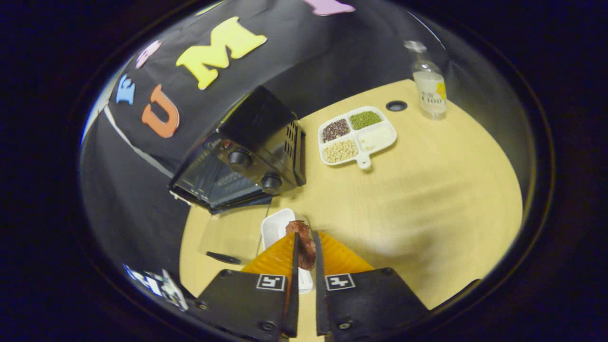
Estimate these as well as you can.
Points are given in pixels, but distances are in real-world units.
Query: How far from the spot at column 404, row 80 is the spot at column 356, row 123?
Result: roughly 11.5 inches
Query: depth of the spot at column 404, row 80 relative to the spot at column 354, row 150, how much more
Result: roughly 2.0 inches
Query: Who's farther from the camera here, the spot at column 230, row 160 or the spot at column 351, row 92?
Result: the spot at column 351, row 92
